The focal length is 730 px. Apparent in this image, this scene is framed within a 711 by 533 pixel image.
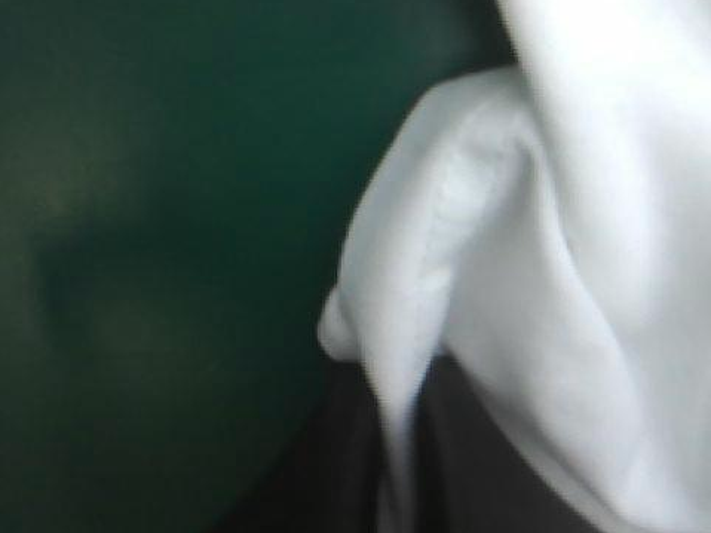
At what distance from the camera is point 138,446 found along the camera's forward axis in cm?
12.7

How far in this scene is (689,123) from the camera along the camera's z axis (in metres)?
0.102

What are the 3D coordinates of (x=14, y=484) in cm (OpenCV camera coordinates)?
(-5.7, 3.6, 13.0)

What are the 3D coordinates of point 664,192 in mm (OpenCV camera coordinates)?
(45, -11, 106)

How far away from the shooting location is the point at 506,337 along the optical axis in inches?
4.41

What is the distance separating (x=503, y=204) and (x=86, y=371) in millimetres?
71

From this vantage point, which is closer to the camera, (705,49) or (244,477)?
(705,49)

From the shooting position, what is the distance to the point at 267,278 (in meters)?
0.117

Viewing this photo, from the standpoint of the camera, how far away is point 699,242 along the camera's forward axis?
109mm

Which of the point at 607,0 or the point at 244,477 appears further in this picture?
the point at 244,477

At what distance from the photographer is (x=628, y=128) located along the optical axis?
0.335 ft

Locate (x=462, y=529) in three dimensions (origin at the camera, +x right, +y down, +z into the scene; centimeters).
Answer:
(1.0, 2.5, 7.2)

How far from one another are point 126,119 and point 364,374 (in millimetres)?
50

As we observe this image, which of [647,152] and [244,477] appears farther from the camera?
[244,477]

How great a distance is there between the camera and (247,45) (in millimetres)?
103

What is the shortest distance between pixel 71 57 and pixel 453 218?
0.191 ft

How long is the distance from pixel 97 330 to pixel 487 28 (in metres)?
0.075

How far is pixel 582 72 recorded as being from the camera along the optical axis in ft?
0.326

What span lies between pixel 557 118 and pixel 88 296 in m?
0.075

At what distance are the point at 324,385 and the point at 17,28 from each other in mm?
70

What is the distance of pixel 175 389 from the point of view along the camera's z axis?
0.123 metres
